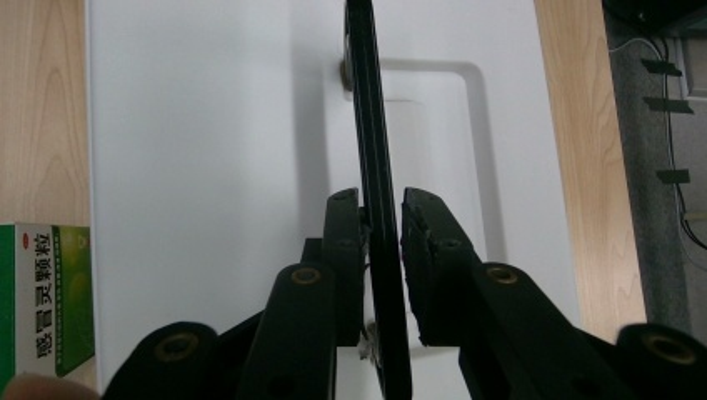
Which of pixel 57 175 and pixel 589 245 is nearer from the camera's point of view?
pixel 57 175

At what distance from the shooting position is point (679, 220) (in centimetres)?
118.3

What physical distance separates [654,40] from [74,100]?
5.416ft

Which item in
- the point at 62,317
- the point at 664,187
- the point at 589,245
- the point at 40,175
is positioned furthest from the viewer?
the point at 664,187

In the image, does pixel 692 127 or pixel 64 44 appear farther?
pixel 692 127

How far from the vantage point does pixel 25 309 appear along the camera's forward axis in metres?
0.166

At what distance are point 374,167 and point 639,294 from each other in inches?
14.60

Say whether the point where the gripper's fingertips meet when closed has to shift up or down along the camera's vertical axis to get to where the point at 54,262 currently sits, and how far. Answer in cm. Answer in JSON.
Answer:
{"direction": "down", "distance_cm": 2.7}

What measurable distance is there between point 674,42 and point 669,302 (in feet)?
2.931

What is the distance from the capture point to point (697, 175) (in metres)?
1.224

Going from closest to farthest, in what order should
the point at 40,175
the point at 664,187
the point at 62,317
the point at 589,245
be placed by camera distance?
the point at 62,317 < the point at 40,175 < the point at 589,245 < the point at 664,187

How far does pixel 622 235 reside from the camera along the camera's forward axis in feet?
1.114

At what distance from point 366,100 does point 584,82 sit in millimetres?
347

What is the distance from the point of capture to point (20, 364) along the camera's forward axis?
161 millimetres

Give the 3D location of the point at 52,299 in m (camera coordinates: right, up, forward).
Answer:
(-0.155, -0.052, 0.186)

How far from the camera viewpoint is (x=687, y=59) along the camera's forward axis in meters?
1.272

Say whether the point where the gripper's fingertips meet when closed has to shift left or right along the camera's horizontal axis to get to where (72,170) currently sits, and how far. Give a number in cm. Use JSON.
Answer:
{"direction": "left", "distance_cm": 19.2}

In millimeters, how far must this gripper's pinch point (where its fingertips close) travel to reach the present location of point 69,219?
226

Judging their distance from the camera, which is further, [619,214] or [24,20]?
[619,214]

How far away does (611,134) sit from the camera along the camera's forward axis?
0.349 metres

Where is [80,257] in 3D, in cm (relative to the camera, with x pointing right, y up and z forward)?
(-16.3, -3.5, 21.6)

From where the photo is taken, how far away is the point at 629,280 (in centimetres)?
33.6

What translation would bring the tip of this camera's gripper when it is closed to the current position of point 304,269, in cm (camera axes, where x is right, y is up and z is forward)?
(-1.8, -0.7, -4.2)

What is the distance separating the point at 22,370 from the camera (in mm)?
162

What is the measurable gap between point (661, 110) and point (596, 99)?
1.200 m

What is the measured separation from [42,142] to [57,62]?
0.181 ft

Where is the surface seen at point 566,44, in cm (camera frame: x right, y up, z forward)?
(20.7, 15.1, 34.9)
